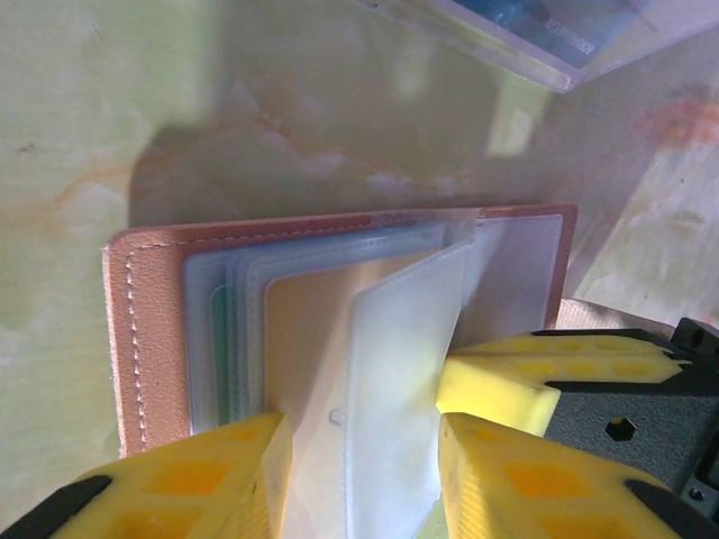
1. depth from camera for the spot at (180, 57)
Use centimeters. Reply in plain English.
Relative to the camera, the spot at (180, 57) sits at a depth of 7.8 cm.
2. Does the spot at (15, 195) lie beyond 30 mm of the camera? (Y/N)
Y
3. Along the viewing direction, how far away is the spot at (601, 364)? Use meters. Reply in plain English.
The spot at (601, 364) lies at roughly 0.119 m from the camera.
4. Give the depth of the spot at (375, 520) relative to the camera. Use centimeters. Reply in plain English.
Along the camera's viewing axis, the spot at (375, 520) is 12.8 cm out.
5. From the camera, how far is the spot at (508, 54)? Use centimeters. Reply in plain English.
Measured from the camera, the spot at (508, 54) is 13.0 cm away.
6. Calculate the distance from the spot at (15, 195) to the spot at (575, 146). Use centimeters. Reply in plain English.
The spot at (575, 146) lies at a distance from the spot at (15, 195) of about 17.7 cm.
